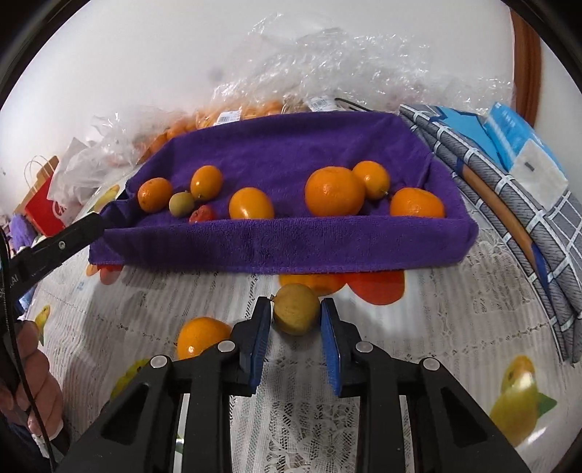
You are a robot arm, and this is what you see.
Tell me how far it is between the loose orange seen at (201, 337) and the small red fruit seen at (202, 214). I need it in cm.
~9.7 centimetres
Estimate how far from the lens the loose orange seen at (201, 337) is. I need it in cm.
~9.8 centimetres
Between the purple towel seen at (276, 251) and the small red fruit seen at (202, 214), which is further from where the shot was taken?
the small red fruit
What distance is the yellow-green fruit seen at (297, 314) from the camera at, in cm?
~10.6 centimetres
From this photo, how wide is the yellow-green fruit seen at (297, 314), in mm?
~24 millimetres
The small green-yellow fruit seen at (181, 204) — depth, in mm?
~184 millimetres
